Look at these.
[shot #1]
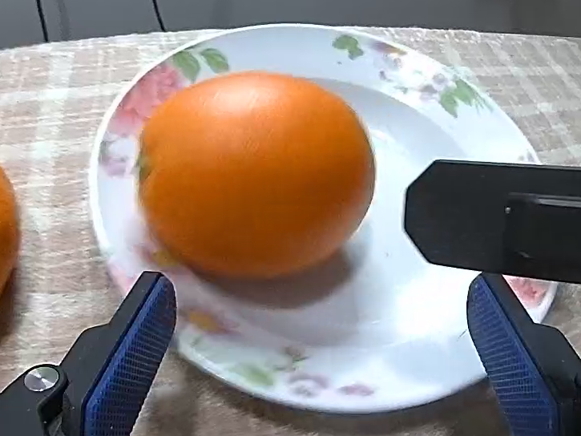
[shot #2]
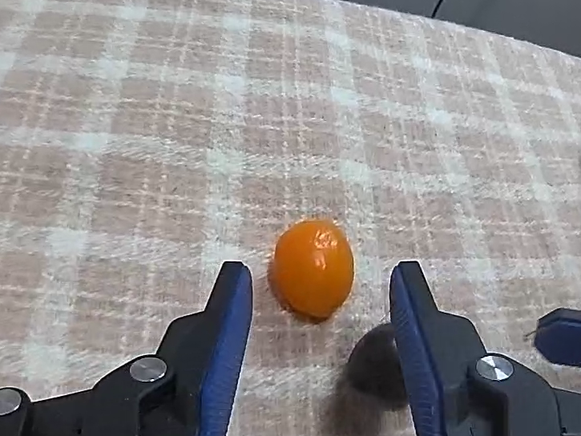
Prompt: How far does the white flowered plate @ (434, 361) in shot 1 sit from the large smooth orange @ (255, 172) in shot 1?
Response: 7.8 centimeters

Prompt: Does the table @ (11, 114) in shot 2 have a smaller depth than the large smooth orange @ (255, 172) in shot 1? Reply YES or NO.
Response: NO

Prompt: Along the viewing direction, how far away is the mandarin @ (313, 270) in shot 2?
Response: 13.9 centimeters

